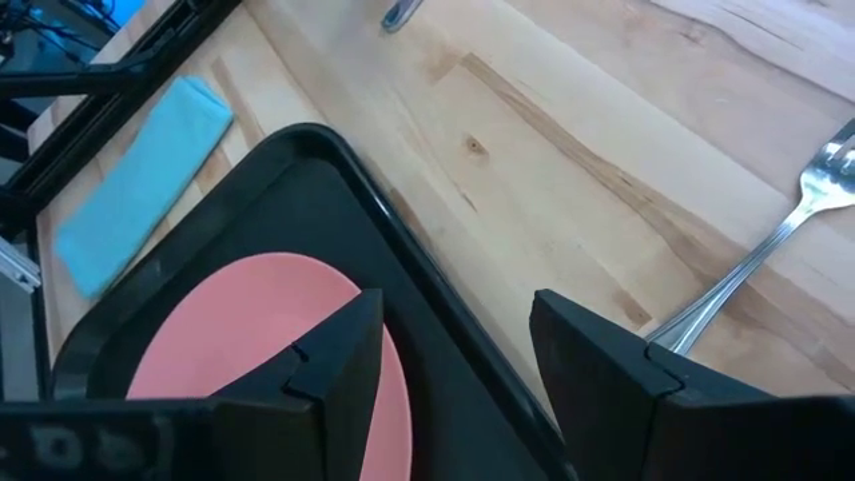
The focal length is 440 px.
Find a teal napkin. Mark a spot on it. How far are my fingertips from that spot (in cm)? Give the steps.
Where the fingertips would meet: pixel (467, 313), depth ≈ 10.9 cm
Teal napkin: pixel (102, 235), depth ≈ 44.5 cm
Forward = object depth − fingertip depth = 44.5 − 10.9 = 33.6 cm
Right of the fingertips ≈ -34.3 cm
Down from the fingertips ≈ -2.2 cm
Total distance = √(forward² + right² + down²) = √(33.6² + (-34.3)² + (-2.2)²) = 48.1 cm
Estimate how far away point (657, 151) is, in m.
0.25
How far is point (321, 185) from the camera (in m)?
0.35
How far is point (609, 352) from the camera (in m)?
0.07
